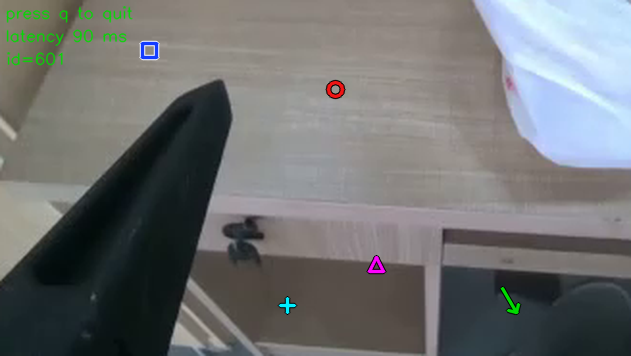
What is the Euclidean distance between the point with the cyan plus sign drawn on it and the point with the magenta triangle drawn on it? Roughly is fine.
roughly 6 inches
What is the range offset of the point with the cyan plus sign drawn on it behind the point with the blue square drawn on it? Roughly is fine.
roughly 19 inches
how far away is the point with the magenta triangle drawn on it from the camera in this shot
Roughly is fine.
roughly 40 inches
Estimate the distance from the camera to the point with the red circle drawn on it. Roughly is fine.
roughly 19 inches
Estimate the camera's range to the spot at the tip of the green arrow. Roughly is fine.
roughly 42 inches
